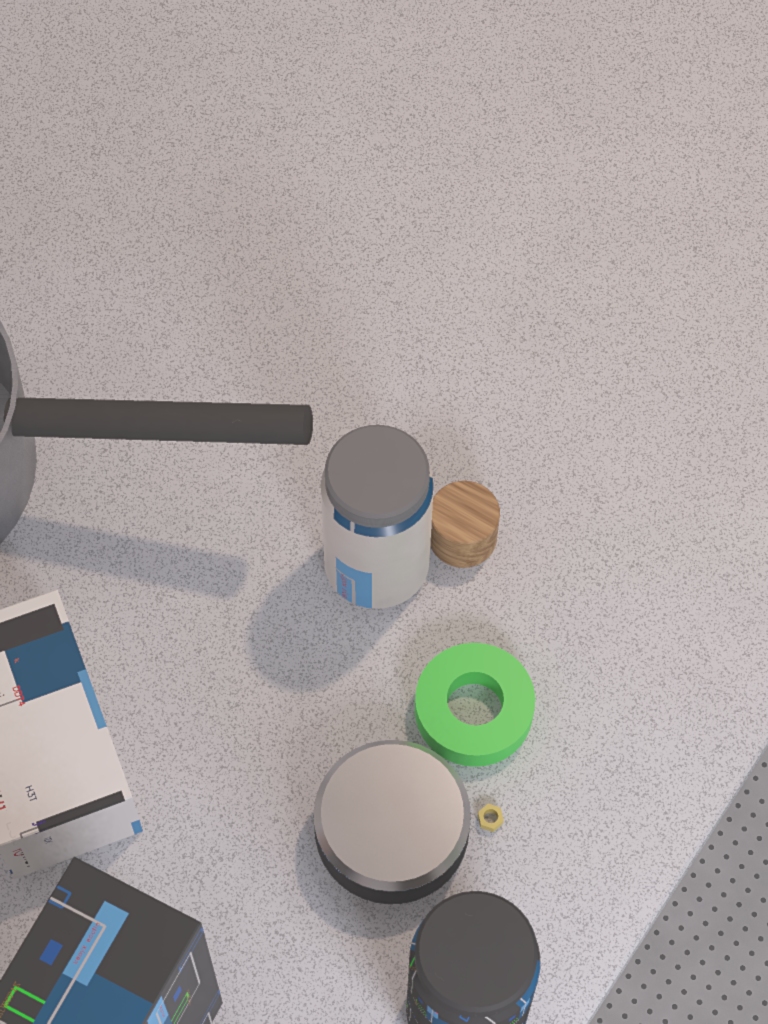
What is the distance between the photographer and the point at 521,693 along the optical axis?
1.232 metres

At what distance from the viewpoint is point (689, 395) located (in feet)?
4.384

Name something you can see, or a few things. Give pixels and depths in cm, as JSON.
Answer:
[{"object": "cylinder", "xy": [464, 524], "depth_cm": 126.0}]

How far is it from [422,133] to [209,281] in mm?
174

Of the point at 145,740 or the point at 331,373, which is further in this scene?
the point at 331,373

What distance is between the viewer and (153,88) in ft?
4.700

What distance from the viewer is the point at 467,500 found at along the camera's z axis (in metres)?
1.267

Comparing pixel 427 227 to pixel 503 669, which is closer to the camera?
pixel 503 669

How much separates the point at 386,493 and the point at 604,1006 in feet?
3.243

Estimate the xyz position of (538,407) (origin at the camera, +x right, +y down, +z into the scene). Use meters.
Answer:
(0.093, -0.063, 1.332)

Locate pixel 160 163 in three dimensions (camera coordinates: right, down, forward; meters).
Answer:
(-0.143, -0.223, 1.407)

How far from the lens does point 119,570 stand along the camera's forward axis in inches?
50.57

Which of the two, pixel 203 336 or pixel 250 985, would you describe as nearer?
pixel 250 985

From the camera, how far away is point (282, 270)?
137.3cm

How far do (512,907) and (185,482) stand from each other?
369 mm

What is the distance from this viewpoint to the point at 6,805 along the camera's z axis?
3.802 ft

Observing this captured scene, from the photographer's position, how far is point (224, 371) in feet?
4.403
